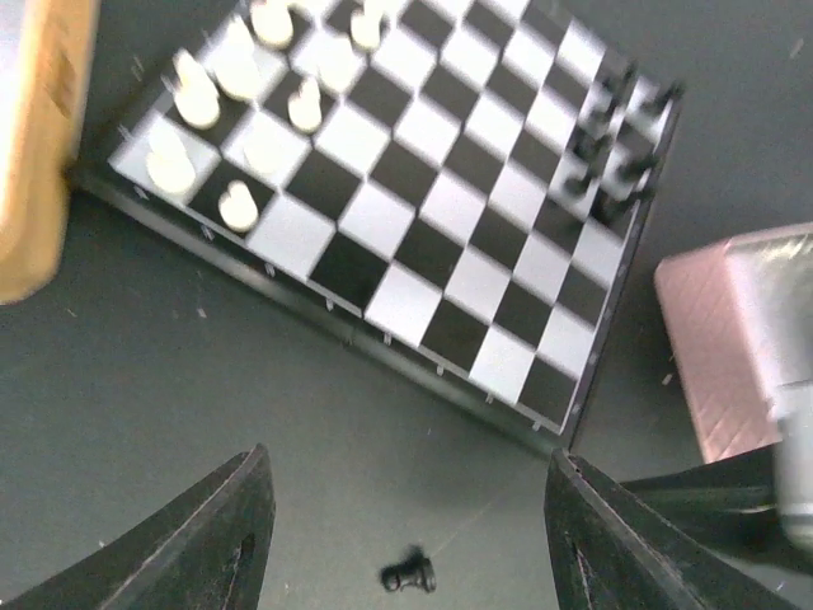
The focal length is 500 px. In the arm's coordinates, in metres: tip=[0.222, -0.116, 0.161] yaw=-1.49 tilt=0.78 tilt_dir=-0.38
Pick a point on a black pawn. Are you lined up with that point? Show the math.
Black pawn: at (653, 107)
Spot straight below the gripper: (282, 449)
Gap right in the image ≈ 0.230 m
Gap up in the image ≈ 0.226 m
Image right, in the arm's axes = (cos(yaw), sin(yaw)) = (cos(-1.49), sin(-1.49)) = (0.081, -0.997)
Image up, in the arm's axes = (-sin(yaw), cos(yaw)) = (0.997, 0.081)
Move = gap right * image right + gap up * image up = 0.230 * (0.081, -0.997) + 0.226 * (0.997, 0.081) = (0.244, -0.211) m
New position = tip + move = (0.222, -0.116) + (0.244, -0.211) = (0.466, -0.327) m
Length of the move = sqrt(0.244^2 + (-0.211)^2) = 0.323 m
Lined up (within 0.02 m)? 0.323 >= 0.02, so no
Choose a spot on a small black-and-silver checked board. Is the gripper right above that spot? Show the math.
Small black-and-silver checked board: at (422, 212)
Spot straight below the gripper: (282, 449)
Gap right in the image ≈ 0.061 m
Gap up in the image ≈ 0.121 m
Image right, in the arm's axes = (cos(yaw), sin(yaw)) = (cos(-1.49), sin(-1.49)) = (0.081, -0.997)
Image up, in the arm's axes = (-sin(yaw), cos(yaw)) = (0.997, 0.081)
Move = gap right * image right + gap up * image up = 0.061 * (0.081, -0.997) + 0.121 * (0.997, 0.081) = (0.126, -0.051) m
New position = tip + move = (0.222, -0.116) + (0.126, -0.051) = (0.348, -0.167) m
Length of the move = sqrt(0.126^2 + (-0.051)^2) = 0.136 m
Lined up (within 0.02 m)? 0.136 >= 0.02, so no
